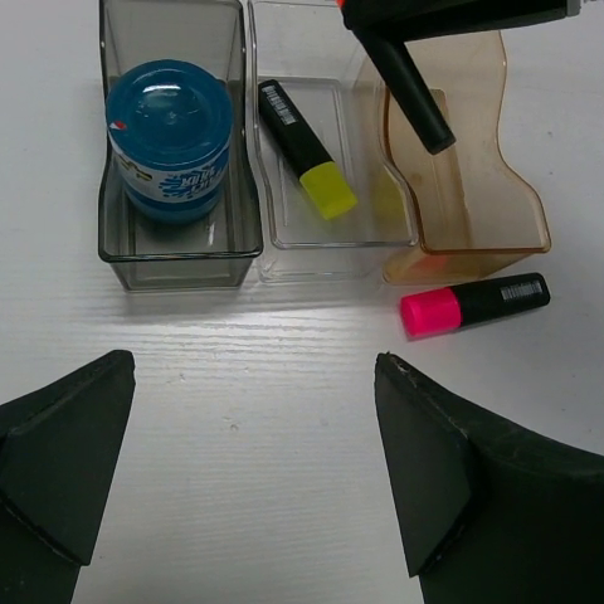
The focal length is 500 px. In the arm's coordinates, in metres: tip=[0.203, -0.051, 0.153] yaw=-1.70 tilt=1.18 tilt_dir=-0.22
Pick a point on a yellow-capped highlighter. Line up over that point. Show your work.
Yellow-capped highlighter: pixel (306, 154)
Going straight down, the gripper lands at: (214, 404)
Offset right in the picture: about 0.052 m
Offset up in the picture: about 0.158 m
Picture right, in the arm's axes = (cos(yaw), sin(yaw)) = (cos(-1.70), sin(-1.70)) = (-0.129, -0.992)
Picture up, in the arm's axes = (-sin(yaw), cos(yaw)) = (0.992, -0.129)
Move = offset right * picture right + offset up * picture up = 0.052 * (-0.129, -0.992) + 0.158 * (0.992, -0.129) = (0.150, -0.072) m
New position = tip + move = (0.203, -0.051) + (0.150, -0.072) = (0.353, -0.123) m
Distance to move = sqrt(0.150^2 + (-0.072)^2) = 0.166 m
Lined up already (within 0.02 m)? 0.166 >= 0.02, so no
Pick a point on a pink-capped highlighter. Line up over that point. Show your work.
Pink-capped highlighter: pixel (439, 311)
Going straight down, the gripper lands at: (214, 404)
Offset right in the picture: about 0.138 m
Offset up in the picture: about 0.057 m
Picture right, in the arm's axes = (cos(yaw), sin(yaw)) = (cos(-1.70), sin(-1.70)) = (-0.129, -0.992)
Picture up, in the arm's axes = (-sin(yaw), cos(yaw)) = (0.992, -0.129)
Move = offset right * picture right + offset up * picture up = 0.138 * (-0.129, -0.992) + 0.057 * (0.992, -0.129) = (0.039, -0.144) m
New position = tip + move = (0.203, -0.051) + (0.039, -0.144) = (0.242, -0.195) m
Distance to move = sqrt(0.039^2 + (-0.144)^2) = 0.149 m
Lined up already (within 0.02 m)? 0.149 >= 0.02, so no
